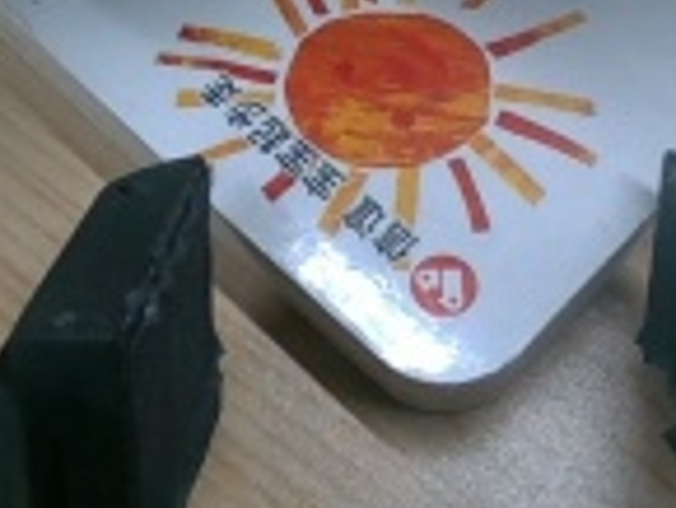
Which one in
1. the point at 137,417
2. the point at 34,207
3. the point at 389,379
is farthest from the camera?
the point at 34,207

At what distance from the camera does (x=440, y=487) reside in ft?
0.344

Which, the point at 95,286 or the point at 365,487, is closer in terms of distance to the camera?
the point at 95,286

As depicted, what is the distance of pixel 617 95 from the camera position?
0.368ft

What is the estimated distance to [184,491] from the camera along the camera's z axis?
0.271 feet

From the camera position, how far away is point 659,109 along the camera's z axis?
0.365ft

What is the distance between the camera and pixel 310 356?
0.112 meters

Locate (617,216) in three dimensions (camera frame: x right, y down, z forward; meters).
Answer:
(0.029, -0.004, 0.105)

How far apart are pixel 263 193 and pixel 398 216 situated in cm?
1.5

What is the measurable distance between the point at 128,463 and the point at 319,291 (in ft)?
0.125

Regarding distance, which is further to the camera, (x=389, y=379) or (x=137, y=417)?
(x=389, y=379)

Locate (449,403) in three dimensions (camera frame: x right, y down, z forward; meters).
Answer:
(0.011, 0.015, 0.104)

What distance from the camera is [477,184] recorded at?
108 mm

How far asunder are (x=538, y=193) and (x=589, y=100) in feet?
0.046

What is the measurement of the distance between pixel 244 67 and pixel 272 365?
3.4cm

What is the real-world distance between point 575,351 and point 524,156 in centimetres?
2.2

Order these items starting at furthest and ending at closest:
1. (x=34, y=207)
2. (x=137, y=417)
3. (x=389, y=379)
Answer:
1. (x=34, y=207)
2. (x=389, y=379)
3. (x=137, y=417)

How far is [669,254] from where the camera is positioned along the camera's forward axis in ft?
0.285

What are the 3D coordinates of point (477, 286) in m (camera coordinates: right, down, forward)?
(0.014, 0.003, 0.102)

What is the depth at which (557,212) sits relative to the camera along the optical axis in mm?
106

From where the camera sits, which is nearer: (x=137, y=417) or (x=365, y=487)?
(x=137, y=417)

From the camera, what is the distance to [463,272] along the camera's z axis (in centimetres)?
10.3
